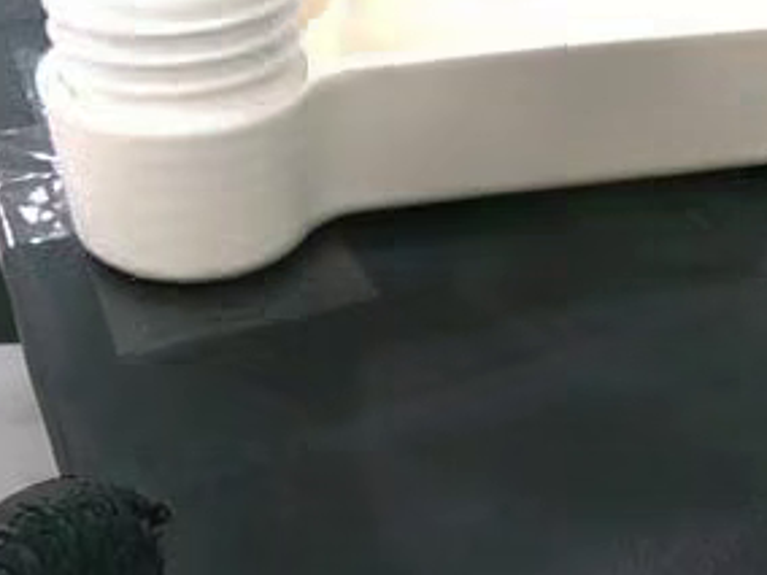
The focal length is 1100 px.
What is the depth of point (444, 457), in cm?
18.0
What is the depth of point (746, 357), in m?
0.20
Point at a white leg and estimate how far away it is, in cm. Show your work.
Pixel: (174, 63)
Edges: (48, 20), (297, 15)
Size in pixels = √((297 - 48)² + (20 - 15)²) = 249 px
Real size ≈ 4.3 cm
Depth = focal length · real size / size in pixels = 1100 · 4.3 / 249 = 19.0 cm
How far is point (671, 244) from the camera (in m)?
0.23
